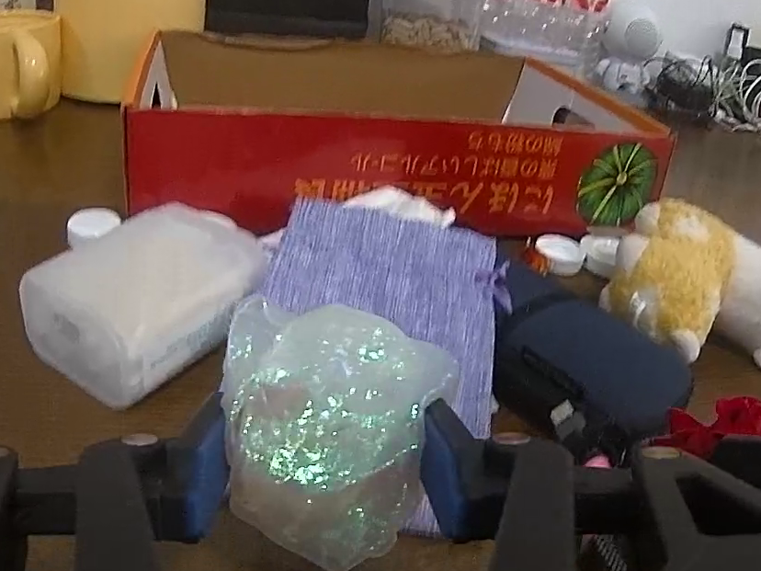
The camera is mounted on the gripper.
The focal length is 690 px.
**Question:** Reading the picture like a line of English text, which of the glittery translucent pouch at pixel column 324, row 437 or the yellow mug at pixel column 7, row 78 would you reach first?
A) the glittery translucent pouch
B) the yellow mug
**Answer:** B

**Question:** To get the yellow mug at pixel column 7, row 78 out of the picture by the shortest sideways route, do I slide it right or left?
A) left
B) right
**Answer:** A

